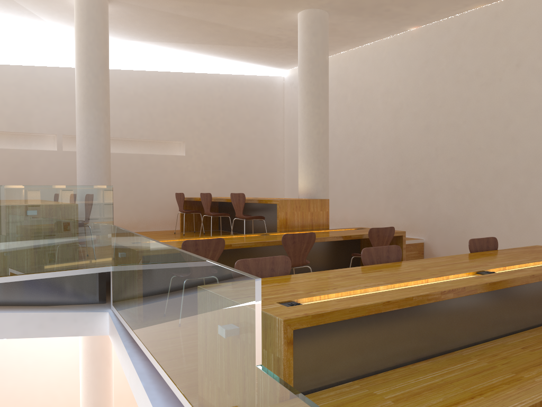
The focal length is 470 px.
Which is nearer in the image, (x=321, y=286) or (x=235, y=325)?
(x=235, y=325)

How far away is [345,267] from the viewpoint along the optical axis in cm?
604

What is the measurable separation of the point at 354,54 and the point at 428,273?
613 centimetres

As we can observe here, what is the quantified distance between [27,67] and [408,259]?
6518mm

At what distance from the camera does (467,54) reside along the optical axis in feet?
20.4

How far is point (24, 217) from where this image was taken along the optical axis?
4050 mm

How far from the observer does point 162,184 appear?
855 cm

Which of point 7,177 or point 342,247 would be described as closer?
point 342,247

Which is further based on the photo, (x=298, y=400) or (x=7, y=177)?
(x=7, y=177)

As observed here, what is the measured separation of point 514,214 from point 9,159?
721 centimetres

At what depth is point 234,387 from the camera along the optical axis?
1889 millimetres

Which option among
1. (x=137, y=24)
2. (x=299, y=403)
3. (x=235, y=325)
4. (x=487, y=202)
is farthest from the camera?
(x=137, y=24)

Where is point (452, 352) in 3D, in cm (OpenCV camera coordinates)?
(89, 73, 230)

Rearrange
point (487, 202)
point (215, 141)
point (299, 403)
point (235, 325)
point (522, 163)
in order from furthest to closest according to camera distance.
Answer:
1. point (215, 141)
2. point (487, 202)
3. point (522, 163)
4. point (235, 325)
5. point (299, 403)

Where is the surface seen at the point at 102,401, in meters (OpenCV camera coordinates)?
(-2.22, 2.62, 6.21)

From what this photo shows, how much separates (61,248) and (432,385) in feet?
11.4

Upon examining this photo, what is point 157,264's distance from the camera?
2947 millimetres

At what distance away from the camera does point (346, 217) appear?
8.33m

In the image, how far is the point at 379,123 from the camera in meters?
7.61

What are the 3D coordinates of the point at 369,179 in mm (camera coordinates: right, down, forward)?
(1644, -401, 7819)

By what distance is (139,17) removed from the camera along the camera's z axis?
22.4 feet

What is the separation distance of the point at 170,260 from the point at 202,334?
61 cm

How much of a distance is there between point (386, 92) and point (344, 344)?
6.18m
